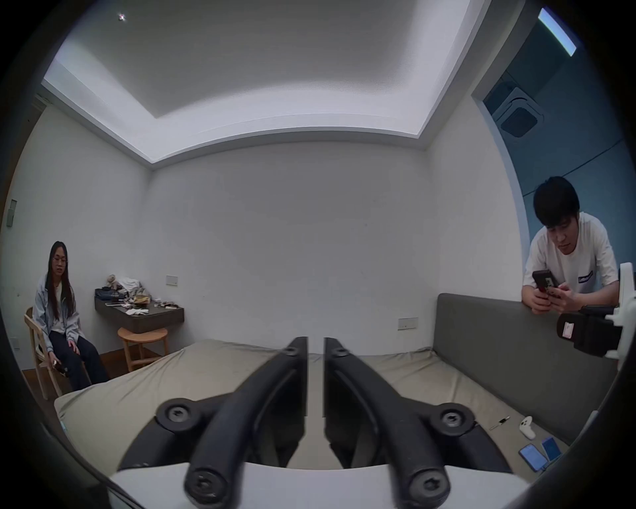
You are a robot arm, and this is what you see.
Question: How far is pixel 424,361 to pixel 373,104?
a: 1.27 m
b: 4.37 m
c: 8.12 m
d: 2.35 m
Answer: d

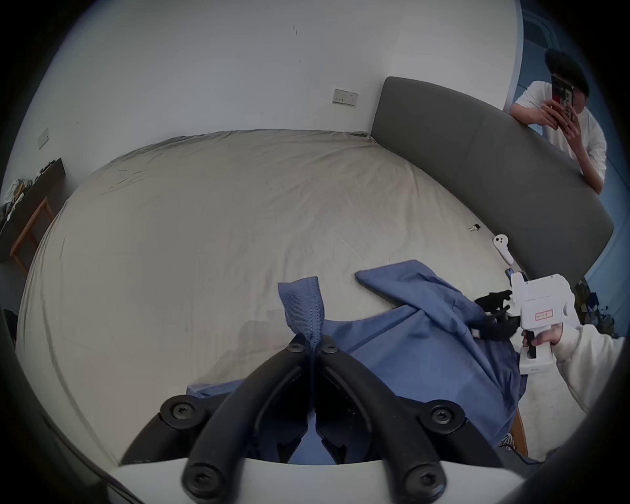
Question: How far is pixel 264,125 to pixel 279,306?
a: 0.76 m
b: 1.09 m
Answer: b

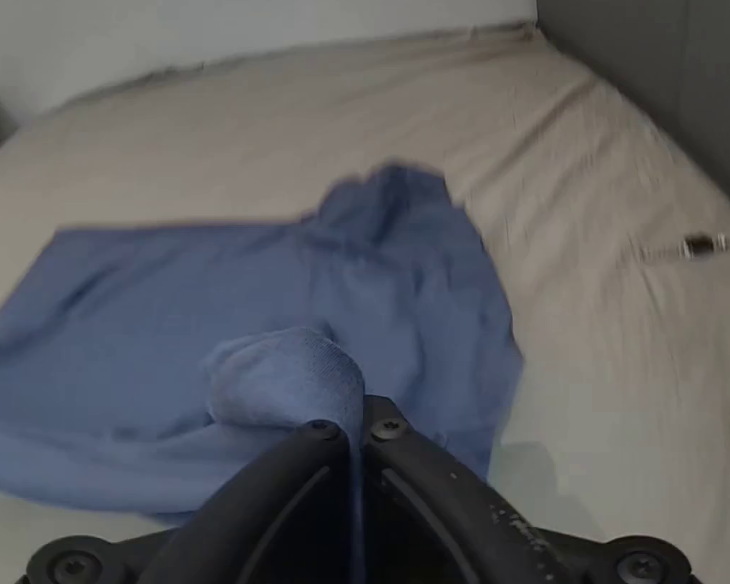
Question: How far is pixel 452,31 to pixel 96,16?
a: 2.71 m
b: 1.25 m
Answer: b

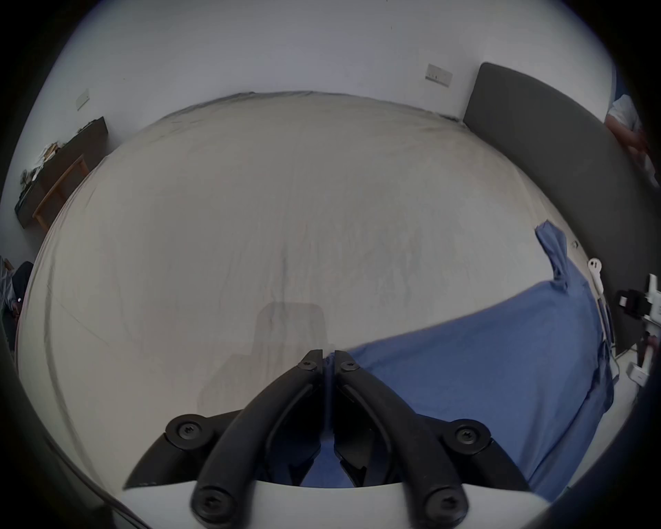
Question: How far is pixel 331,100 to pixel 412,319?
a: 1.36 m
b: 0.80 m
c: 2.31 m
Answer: b

